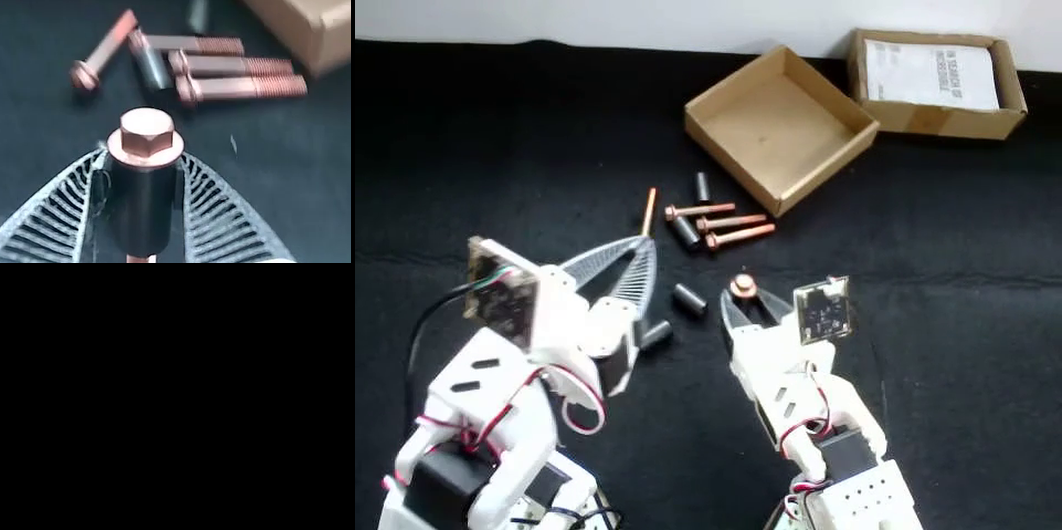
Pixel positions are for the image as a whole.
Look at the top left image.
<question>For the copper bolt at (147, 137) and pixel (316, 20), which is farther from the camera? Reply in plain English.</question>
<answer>Pixel (316, 20) is the more distant one.</answer>
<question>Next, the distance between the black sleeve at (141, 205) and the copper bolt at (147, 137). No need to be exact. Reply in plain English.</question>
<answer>I'd say 0.02 meters.</answer>
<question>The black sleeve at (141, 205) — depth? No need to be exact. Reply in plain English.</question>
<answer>About 0.12 meters.</answer>
